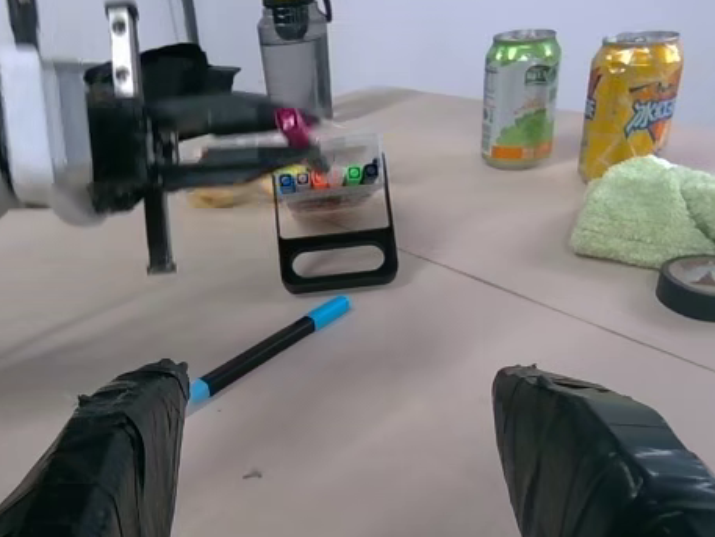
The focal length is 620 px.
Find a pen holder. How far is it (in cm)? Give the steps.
Pixel: (330, 212)
Edges: (276, 220), (389, 207)
Apparent span = √((389 − 276)² + (220 − 207)²) = 114 px
Physical span ≈ 7.7 cm
Distance = focal length × physical span / apparent span = 620 × 7.7 / 114 = 41.9 cm
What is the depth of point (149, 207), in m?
0.304
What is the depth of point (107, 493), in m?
0.064
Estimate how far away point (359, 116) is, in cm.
76.8
